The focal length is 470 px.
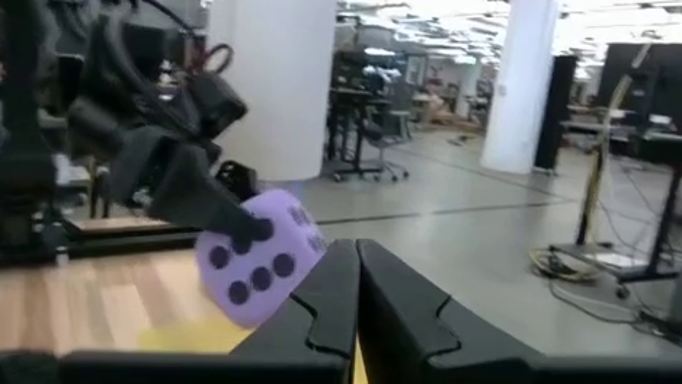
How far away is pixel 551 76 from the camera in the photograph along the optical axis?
17.868ft

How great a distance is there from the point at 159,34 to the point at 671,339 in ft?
9.727

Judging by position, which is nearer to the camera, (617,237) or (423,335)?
(423,335)

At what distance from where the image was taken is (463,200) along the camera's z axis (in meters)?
4.749

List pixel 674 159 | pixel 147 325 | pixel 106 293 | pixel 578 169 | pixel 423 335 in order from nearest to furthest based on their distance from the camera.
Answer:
1. pixel 423 335
2. pixel 147 325
3. pixel 106 293
4. pixel 674 159
5. pixel 578 169

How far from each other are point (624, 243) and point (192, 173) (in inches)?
156.84

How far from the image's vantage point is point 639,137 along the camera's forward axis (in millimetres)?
2843

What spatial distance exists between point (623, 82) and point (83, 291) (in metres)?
3.184

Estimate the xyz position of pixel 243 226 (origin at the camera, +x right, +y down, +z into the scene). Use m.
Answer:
(-0.068, 0.024, 0.329)

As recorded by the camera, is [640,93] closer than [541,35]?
Yes

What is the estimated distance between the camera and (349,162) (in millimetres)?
5404

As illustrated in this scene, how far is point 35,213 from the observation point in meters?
0.642

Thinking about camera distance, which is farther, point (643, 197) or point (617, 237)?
point (643, 197)

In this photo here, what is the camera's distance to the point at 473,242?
143.04 inches

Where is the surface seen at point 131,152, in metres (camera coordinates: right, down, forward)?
(-0.137, -0.026, 0.300)

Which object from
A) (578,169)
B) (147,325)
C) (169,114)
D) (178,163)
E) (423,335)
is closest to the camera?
(423,335)

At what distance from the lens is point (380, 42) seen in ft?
19.350

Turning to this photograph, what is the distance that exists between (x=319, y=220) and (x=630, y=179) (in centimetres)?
309.5

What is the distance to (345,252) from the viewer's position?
0.098m

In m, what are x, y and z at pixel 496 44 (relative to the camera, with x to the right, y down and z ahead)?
(1.967, -1.877, 6.083)

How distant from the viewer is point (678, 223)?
3.272 meters

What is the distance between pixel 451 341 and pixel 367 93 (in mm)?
5283

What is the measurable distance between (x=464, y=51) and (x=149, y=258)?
601.6cm
